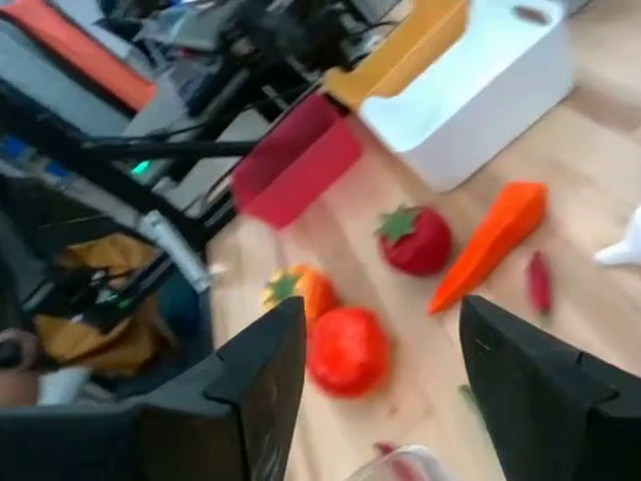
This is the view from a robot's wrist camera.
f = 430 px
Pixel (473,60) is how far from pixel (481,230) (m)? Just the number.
0.252
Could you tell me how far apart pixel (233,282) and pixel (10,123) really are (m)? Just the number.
0.347
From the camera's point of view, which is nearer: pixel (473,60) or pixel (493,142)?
pixel (493,142)
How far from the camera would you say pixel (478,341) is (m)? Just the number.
0.091
